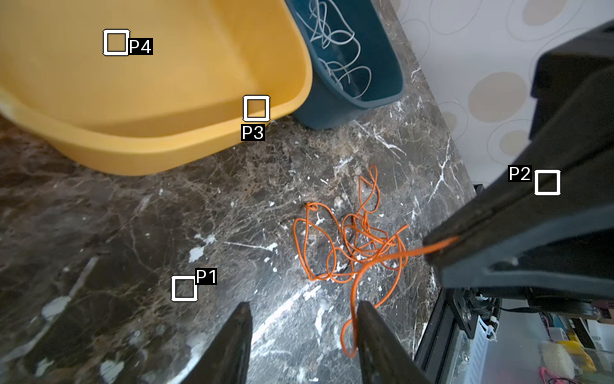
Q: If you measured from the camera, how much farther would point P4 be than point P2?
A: ~7.6 centimetres
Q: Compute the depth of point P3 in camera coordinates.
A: ~19.3 centimetres
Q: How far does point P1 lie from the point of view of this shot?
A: ~13.5 centimetres
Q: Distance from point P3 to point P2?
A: ~18.5 centimetres
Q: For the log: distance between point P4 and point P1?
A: ~15.9 centimetres
